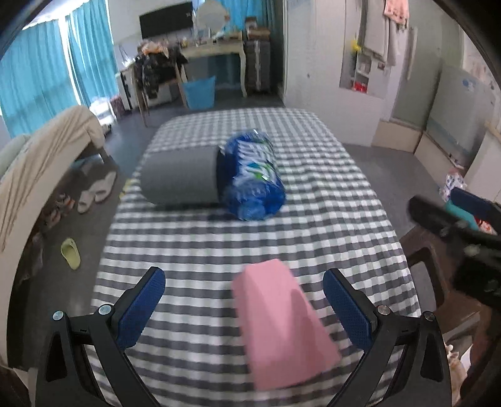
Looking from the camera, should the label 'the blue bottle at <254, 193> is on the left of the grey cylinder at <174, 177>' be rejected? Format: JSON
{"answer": "yes"}
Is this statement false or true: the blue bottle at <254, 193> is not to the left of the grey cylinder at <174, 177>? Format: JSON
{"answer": "true"}
